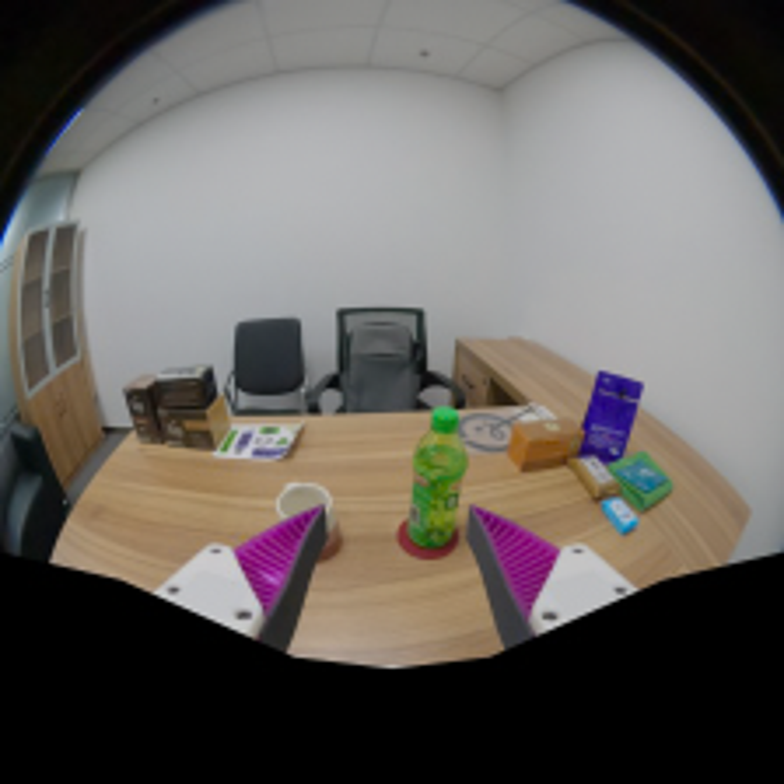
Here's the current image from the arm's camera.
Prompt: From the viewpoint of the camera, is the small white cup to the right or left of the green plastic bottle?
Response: left

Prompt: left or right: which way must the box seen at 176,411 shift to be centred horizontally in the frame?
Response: right

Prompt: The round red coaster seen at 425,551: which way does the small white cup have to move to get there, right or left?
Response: right

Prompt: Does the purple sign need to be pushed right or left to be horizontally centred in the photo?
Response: left

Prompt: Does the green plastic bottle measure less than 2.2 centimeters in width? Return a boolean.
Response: false

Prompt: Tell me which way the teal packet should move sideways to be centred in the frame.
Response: left

